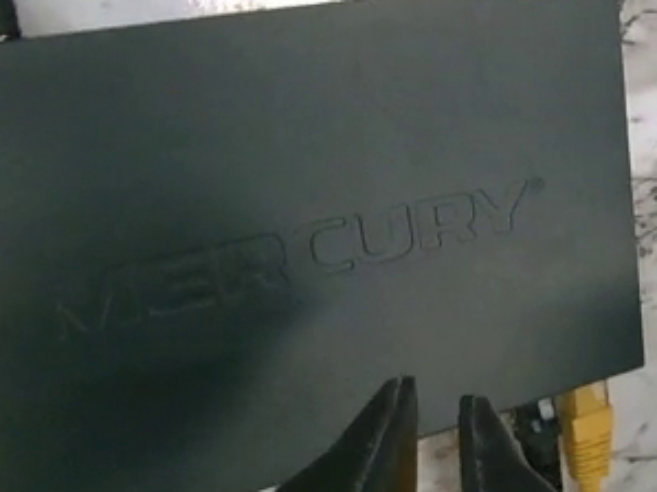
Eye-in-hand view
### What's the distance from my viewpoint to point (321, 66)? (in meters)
0.179 m, roughly.

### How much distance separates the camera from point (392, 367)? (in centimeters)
I'd estimate 19.3 cm.

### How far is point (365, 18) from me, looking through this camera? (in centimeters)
The depth is 18.0 cm.

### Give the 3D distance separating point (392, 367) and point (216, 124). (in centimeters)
Around 6.5 cm, point to point.

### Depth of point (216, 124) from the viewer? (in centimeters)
17.5 cm or so.

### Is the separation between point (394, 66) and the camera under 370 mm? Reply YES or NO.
YES

